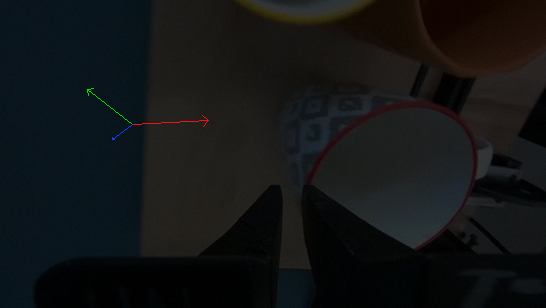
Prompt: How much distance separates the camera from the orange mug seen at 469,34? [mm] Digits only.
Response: 150

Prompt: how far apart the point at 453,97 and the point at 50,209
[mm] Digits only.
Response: 408

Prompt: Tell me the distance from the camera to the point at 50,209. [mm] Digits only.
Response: 261

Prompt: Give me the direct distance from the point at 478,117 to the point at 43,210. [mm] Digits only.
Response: 457

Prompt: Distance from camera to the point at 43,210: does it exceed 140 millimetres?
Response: yes

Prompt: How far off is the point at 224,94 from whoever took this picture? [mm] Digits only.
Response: 206

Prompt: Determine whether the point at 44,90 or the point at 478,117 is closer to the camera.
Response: point at 44,90

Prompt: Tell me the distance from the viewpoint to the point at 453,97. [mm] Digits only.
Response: 275

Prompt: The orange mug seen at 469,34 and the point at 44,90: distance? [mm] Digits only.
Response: 300

